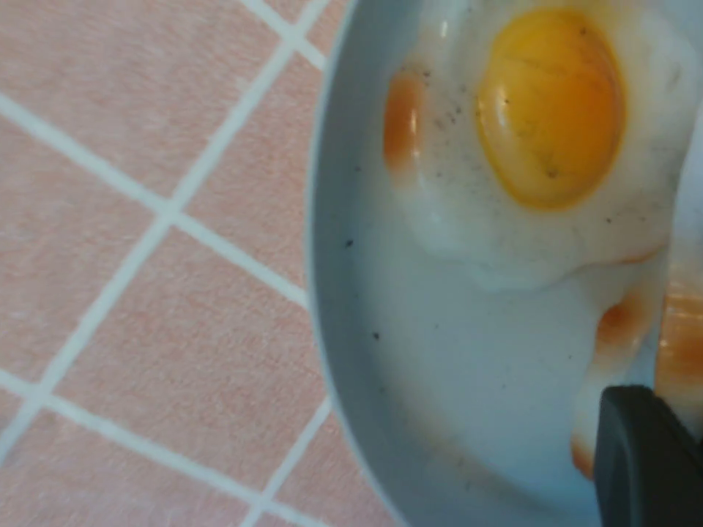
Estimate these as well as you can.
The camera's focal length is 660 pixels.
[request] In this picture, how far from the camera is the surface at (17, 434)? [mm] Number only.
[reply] 128
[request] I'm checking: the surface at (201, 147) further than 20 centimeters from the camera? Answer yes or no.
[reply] no
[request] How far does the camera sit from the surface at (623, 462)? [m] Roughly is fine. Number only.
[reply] 0.09
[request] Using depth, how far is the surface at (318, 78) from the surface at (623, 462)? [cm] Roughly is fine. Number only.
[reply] 9
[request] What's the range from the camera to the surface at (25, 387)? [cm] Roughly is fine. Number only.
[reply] 13
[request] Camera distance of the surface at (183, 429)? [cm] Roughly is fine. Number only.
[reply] 14
